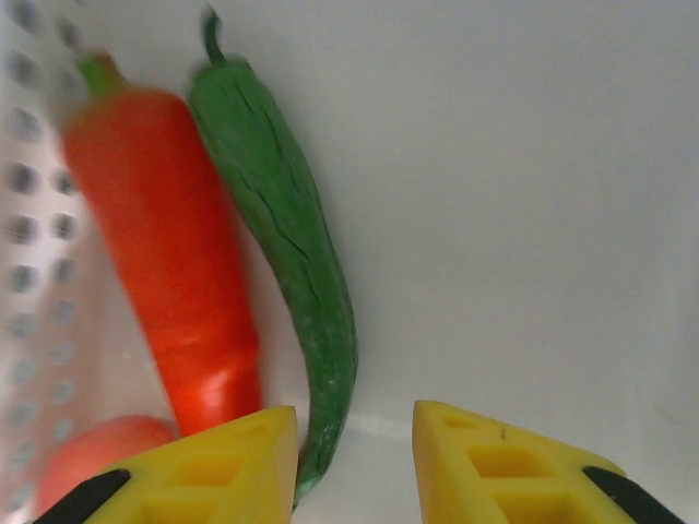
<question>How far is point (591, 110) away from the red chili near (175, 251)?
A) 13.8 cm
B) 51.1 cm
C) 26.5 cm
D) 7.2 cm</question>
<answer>A</answer>
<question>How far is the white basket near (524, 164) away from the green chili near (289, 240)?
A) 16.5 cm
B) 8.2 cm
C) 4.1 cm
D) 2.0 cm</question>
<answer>B</answer>
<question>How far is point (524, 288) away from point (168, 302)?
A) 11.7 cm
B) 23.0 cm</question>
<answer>A</answer>
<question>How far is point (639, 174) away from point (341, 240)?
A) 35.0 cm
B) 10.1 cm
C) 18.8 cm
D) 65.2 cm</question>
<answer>B</answer>
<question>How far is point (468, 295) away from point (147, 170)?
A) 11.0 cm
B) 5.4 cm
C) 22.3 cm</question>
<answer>A</answer>
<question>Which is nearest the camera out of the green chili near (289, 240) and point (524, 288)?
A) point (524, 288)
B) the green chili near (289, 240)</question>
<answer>B</answer>
